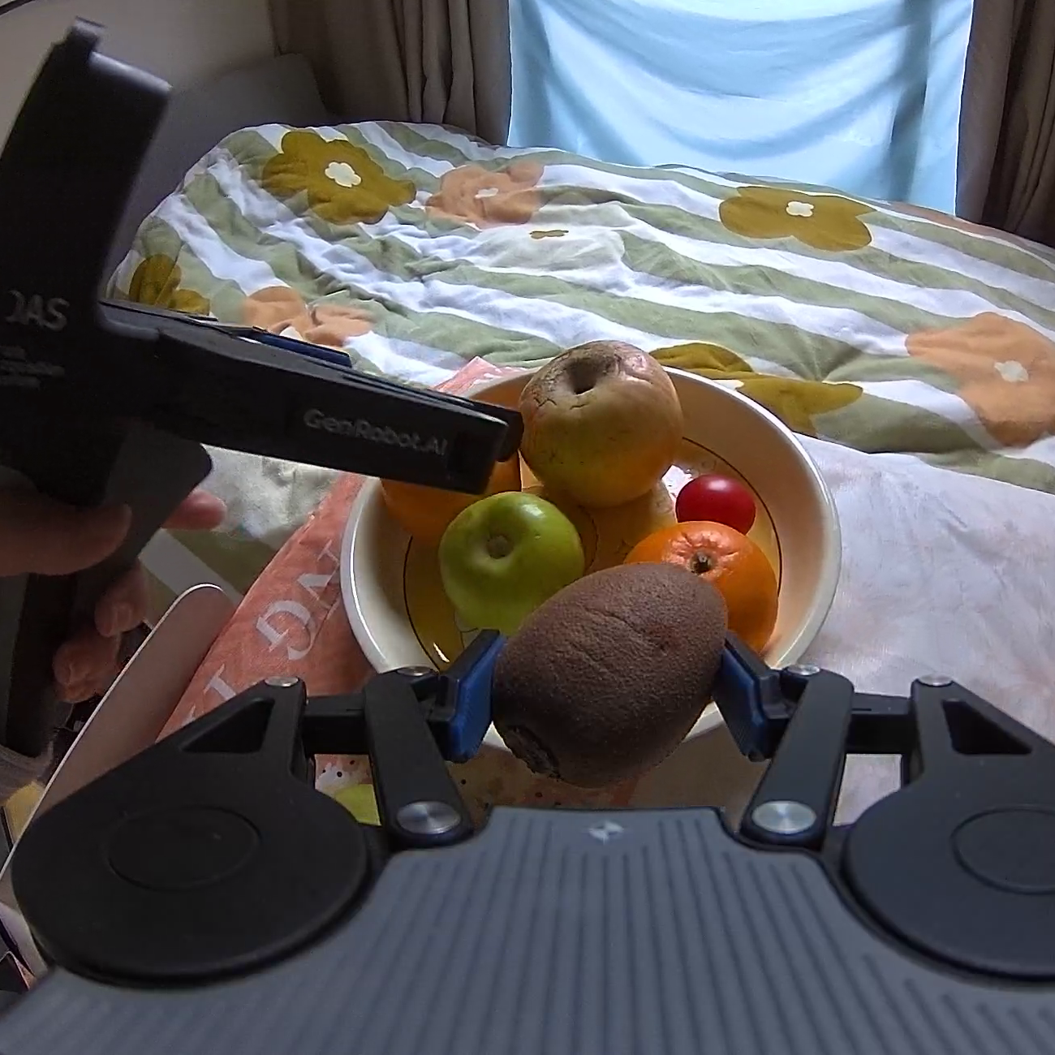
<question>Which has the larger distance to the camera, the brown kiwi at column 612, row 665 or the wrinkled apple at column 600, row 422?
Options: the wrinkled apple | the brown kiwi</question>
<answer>the wrinkled apple</answer>
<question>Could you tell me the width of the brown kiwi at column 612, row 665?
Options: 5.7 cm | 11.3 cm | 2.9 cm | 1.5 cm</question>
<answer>5.7 cm</answer>
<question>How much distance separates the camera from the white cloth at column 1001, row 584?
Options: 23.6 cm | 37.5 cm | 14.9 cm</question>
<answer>23.6 cm</answer>
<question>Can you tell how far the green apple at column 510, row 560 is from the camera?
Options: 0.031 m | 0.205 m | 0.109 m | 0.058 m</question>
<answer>0.205 m</answer>
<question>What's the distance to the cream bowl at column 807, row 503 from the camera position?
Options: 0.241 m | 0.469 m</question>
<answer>0.241 m</answer>
